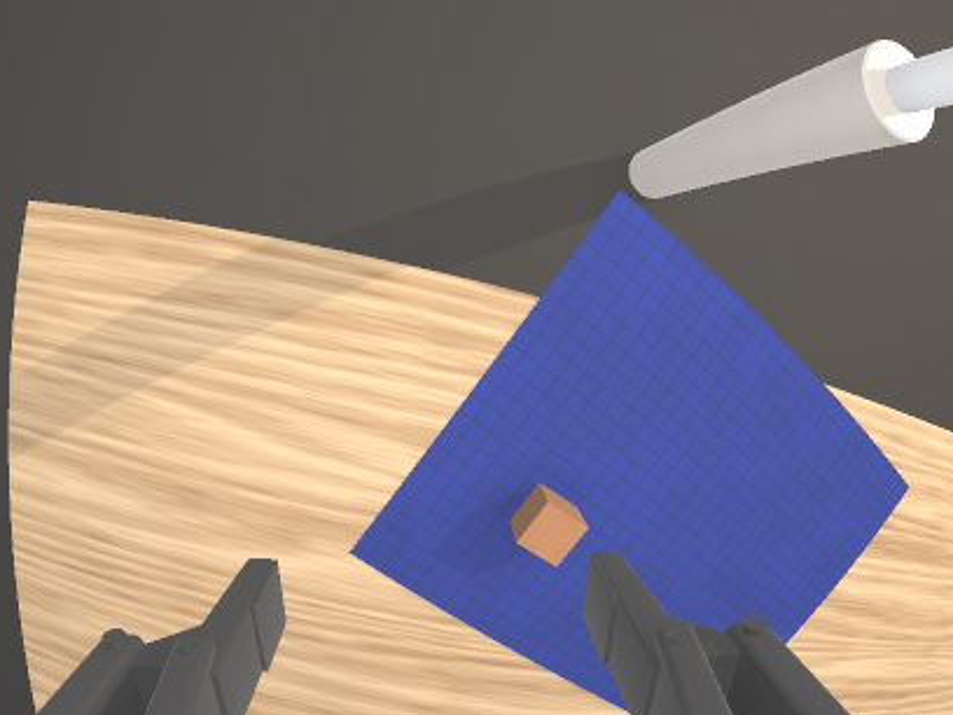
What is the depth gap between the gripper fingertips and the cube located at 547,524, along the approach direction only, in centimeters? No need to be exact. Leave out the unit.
25
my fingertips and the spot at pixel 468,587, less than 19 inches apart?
yes
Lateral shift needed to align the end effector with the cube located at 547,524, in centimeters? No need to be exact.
right by 8
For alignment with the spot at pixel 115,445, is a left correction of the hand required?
yes
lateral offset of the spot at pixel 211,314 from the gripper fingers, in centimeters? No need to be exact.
left by 16
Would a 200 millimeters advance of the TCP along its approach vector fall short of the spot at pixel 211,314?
yes
